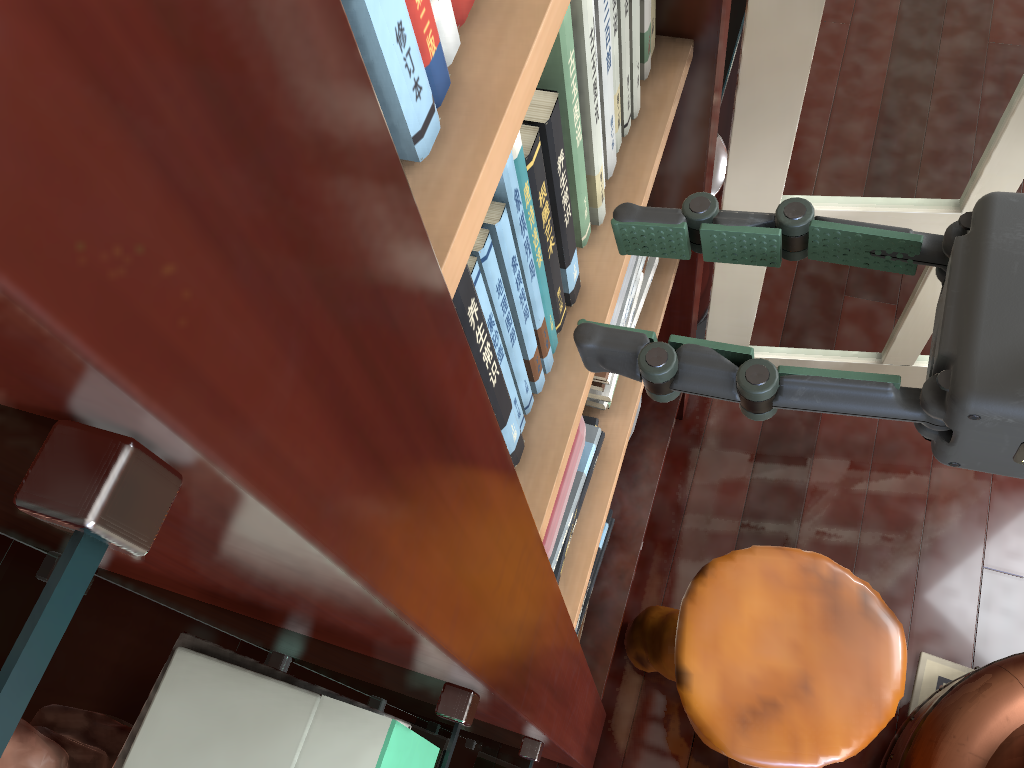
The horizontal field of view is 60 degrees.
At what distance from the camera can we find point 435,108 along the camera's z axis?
0.338m

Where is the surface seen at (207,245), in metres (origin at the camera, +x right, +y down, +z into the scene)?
(-0.050, -0.023, 0.146)

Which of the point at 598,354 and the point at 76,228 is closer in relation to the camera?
the point at 76,228

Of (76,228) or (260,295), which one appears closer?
(76,228)

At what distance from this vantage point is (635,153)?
0.740 m

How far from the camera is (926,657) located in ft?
4.276

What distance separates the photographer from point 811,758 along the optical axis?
0.943 meters

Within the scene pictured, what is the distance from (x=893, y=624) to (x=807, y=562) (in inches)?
4.38

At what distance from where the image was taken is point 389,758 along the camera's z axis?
0.376m

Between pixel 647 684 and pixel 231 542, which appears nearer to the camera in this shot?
pixel 231 542

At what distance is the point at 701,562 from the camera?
141.5 cm

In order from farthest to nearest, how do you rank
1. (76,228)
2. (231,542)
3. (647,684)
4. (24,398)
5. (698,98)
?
(647,684), (698,98), (231,542), (24,398), (76,228)

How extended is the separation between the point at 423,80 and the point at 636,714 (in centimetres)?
119.9

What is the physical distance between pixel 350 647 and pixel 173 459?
348mm

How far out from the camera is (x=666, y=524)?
145.0cm

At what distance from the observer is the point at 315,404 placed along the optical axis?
7.69 inches

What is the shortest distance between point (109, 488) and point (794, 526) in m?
1.388

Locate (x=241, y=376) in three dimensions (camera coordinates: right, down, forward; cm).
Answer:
(-5.0, -0.1, 16.4)

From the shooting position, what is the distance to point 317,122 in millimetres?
170

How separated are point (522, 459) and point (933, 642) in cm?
98.4

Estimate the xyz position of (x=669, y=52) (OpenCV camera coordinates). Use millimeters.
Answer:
(140, -296, 784)

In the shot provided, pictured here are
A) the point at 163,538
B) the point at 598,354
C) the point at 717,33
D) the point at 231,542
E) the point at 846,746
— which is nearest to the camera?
the point at 231,542

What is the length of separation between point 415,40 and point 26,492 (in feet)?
0.700
